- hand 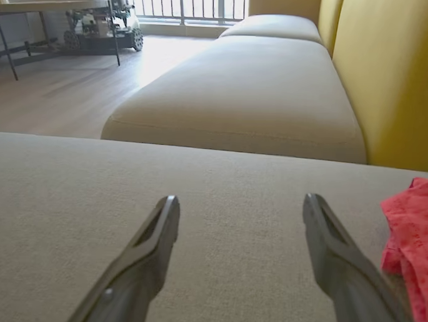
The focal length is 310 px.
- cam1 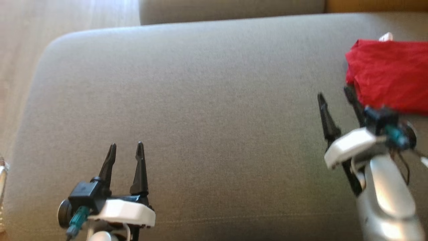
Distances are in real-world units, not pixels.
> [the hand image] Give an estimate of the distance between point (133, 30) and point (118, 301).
3.255 m
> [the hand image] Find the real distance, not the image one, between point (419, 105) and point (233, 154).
0.334 m
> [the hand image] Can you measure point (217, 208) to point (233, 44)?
1.142 m
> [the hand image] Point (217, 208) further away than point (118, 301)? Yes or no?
yes
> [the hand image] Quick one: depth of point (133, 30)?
2.989 m
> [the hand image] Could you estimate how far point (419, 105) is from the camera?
0.497 m
